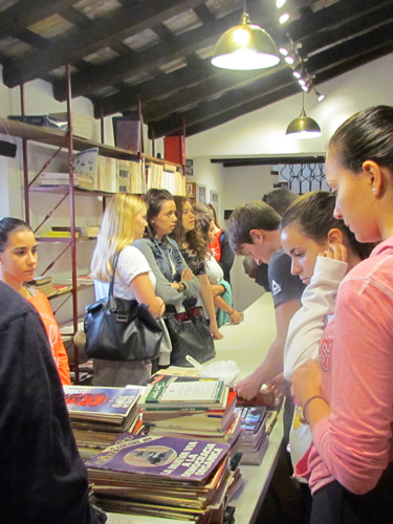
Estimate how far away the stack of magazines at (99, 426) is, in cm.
132.9
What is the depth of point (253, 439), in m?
1.590
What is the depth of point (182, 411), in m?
1.405
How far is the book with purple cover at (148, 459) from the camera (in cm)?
117.8
